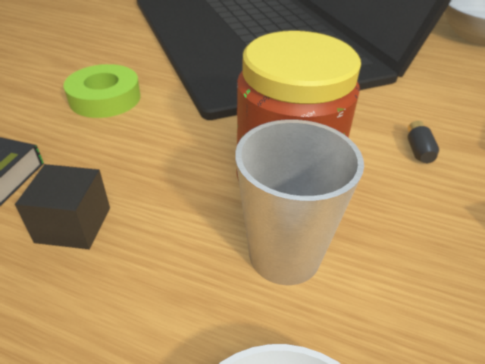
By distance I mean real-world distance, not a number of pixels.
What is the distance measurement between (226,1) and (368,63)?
0.769 feet

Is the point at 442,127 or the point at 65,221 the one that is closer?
the point at 65,221

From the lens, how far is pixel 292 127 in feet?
0.780

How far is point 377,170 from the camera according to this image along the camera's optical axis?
1.098 feet

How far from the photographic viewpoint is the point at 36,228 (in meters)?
0.260

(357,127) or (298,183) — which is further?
(357,127)

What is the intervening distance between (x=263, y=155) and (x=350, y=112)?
0.062 m

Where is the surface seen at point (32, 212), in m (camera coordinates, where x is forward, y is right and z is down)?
(0.250, -0.126, 0.018)

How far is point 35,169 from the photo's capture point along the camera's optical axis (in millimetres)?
325

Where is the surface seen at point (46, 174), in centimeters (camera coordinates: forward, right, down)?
(26.6, -12.5, -0.5)

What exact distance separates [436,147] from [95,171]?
0.846 ft

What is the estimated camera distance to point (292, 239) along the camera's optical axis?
214 mm

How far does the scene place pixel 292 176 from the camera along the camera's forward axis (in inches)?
10.13

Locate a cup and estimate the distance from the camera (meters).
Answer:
[295,169], 0.254 meters

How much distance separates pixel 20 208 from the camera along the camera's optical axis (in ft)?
0.818

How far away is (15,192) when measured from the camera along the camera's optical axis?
30.7cm

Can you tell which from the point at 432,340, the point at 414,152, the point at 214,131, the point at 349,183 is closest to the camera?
the point at 349,183

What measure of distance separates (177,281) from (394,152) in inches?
8.36
